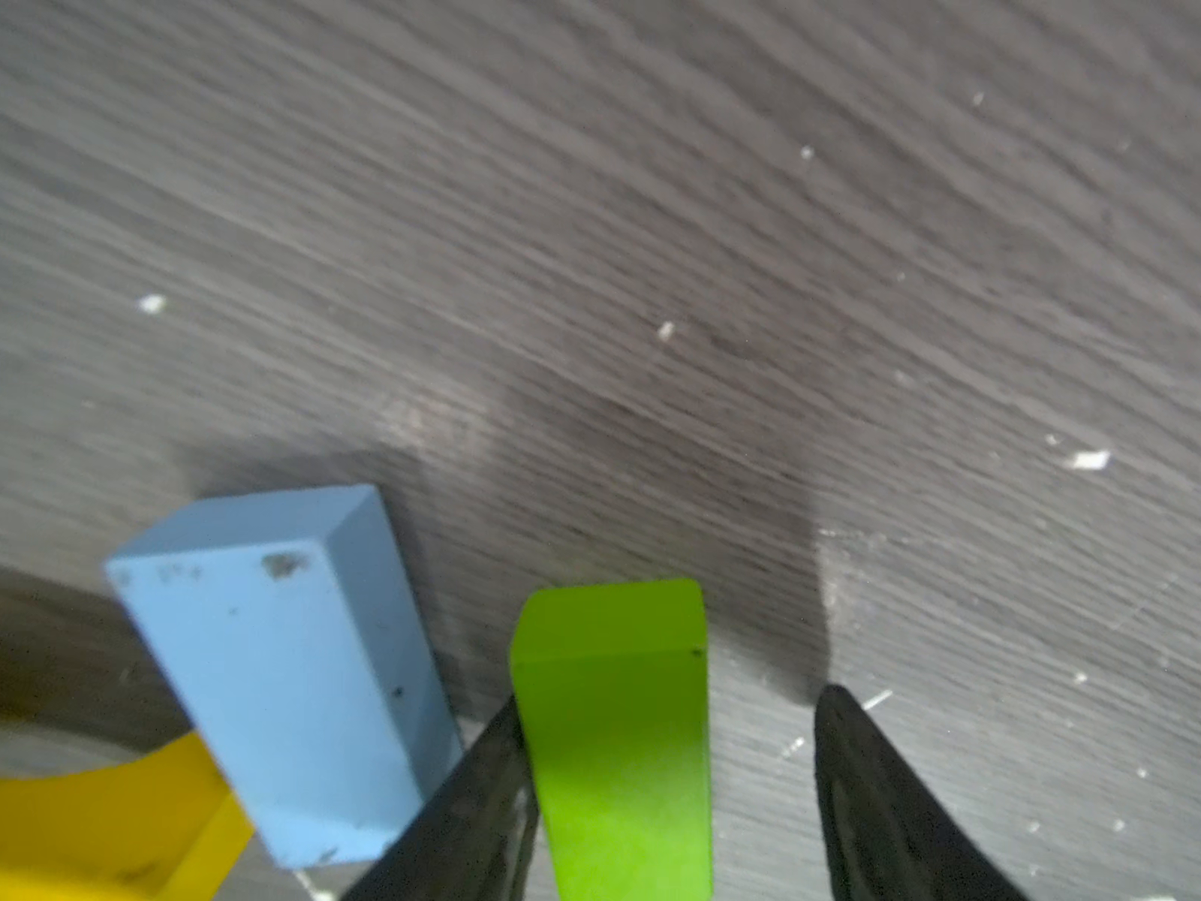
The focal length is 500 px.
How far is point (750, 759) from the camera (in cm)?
10.3
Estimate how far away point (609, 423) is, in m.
0.08
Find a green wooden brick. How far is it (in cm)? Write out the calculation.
Pixel: (609, 646)
Edges: (528, 745), (708, 740)
Size in pixels = √((708 - 528)² + (745 - 740)²) = 180 px
Real size ≈ 2.8 cm
Distance = focal length · real size / size in pixels = 500 · 2.8 / 180 = 7.8 cm
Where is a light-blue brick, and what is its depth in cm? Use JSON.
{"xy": [263, 589], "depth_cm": 6.5}
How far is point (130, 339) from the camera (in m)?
0.07
